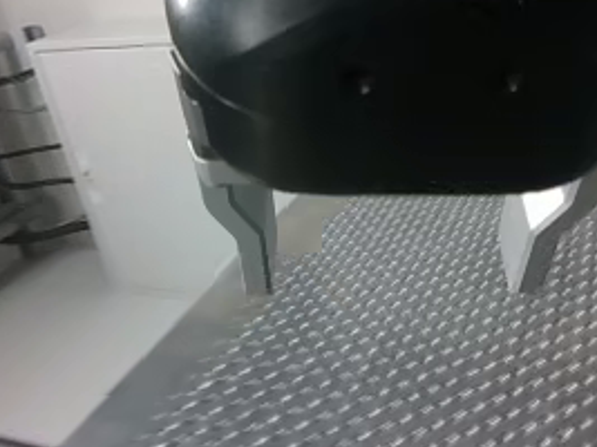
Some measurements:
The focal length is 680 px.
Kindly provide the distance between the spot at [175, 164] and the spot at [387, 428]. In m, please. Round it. 1.5 meters
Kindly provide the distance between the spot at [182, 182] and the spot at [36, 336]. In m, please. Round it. 0.7 meters
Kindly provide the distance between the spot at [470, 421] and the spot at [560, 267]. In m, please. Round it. 0.2 meters
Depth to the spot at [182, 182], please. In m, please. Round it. 1.8 meters
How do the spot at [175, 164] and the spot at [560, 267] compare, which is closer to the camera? The spot at [560, 267]
